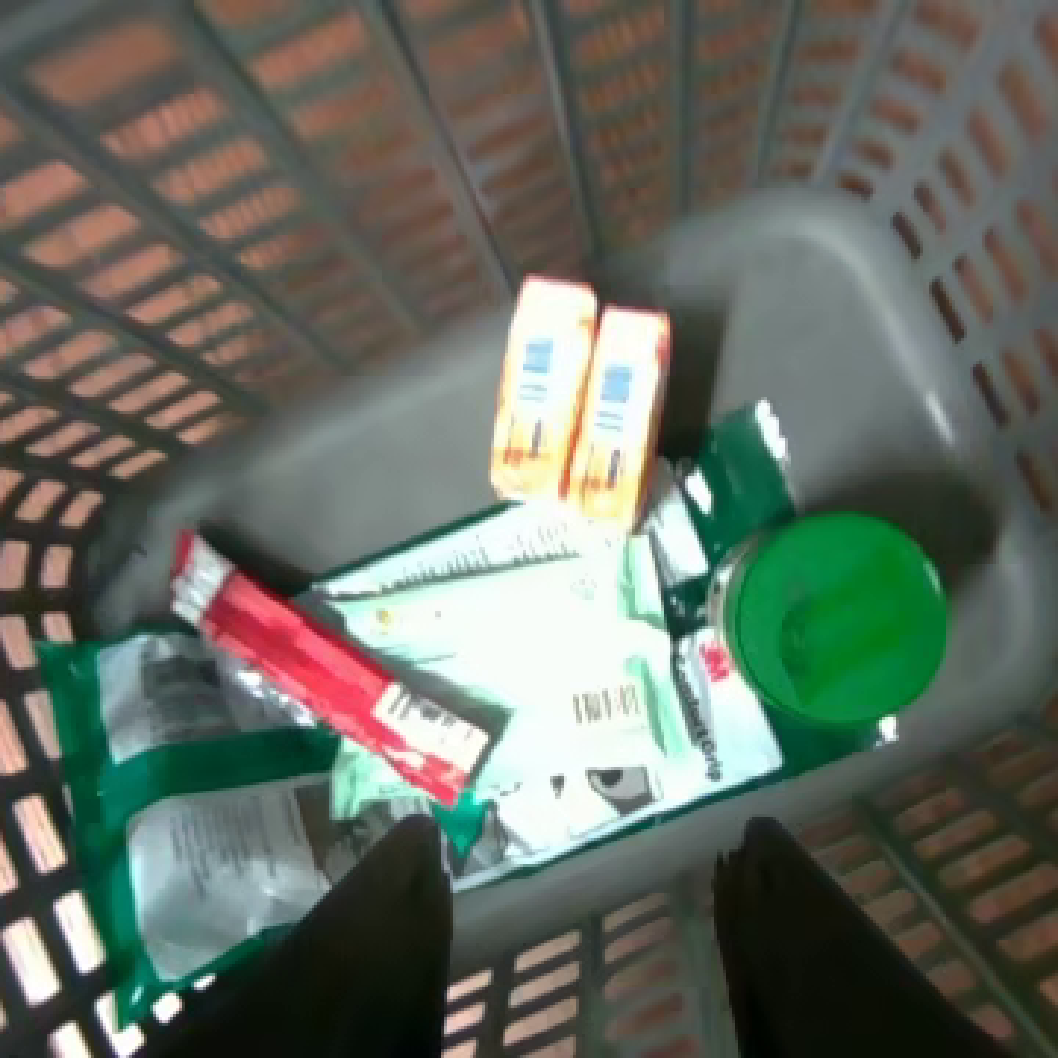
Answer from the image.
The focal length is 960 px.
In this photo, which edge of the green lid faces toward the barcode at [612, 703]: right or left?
left
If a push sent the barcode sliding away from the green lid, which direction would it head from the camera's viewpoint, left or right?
left
